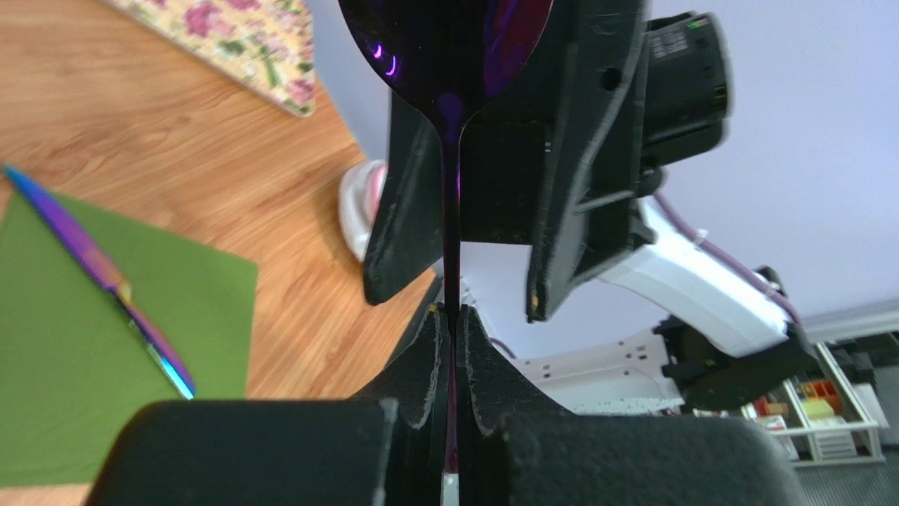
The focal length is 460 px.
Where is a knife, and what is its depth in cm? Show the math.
Location: (98, 264)
Opposite edges: (22, 173), (195, 387)
Apparent size = √((195 - 22)² + (387 - 173)²) = 275 px
Real size ≈ 20.3 cm
Depth = focal length · real size / apparent size = 460 · 20.3 / 275 = 34.0 cm
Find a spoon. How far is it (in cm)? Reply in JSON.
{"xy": [447, 48], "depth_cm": 10.6}
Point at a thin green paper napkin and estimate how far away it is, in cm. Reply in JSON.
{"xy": [82, 377], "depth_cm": 32.2}
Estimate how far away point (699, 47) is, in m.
0.22
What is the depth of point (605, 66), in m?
0.14
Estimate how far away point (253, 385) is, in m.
0.44
